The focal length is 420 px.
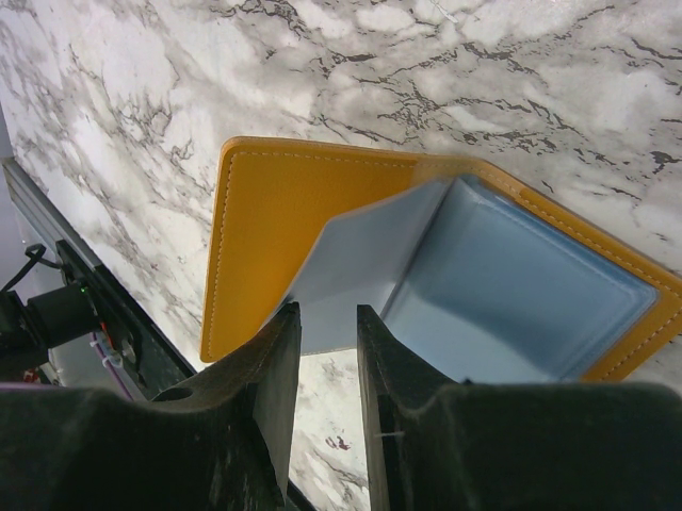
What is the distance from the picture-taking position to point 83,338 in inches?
24.80

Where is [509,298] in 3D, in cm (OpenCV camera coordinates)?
(5.5, 1.3, 13.9)

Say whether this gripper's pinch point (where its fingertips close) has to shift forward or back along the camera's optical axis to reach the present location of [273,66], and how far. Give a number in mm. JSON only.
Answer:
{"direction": "forward", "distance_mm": 41}

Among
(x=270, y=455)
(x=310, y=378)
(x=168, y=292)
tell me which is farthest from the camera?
(x=168, y=292)

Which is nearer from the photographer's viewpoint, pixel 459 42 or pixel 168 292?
pixel 459 42

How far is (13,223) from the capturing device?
0.657m

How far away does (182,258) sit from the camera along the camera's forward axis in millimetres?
318

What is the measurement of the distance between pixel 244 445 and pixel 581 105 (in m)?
0.122

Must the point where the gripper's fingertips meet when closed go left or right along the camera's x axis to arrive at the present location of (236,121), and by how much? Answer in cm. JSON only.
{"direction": "left", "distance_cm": 5.2}

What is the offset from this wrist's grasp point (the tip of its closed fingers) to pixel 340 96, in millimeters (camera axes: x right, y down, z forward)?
(4, -86, 22)

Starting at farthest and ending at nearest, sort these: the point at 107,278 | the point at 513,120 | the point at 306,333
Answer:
the point at 107,278, the point at 306,333, the point at 513,120

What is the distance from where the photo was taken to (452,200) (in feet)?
0.468

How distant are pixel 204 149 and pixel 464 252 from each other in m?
0.176

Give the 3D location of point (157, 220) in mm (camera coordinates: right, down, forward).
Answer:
(-147, -30, 327)

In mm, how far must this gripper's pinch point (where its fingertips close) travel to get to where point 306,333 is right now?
21

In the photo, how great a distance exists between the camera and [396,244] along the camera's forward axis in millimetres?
149

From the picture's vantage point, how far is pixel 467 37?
13.1cm

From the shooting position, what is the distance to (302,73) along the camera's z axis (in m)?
0.181

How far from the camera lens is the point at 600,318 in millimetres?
122

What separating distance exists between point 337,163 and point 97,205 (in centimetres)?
37.7

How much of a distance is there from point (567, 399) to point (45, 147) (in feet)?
1.850

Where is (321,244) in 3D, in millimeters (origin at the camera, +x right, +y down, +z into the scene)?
(-7, -4, 131)

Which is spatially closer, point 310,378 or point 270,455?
point 270,455

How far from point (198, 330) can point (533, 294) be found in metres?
0.282

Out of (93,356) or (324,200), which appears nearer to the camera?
(324,200)

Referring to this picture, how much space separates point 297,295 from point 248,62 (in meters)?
0.124

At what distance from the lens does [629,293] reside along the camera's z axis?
0.115 metres
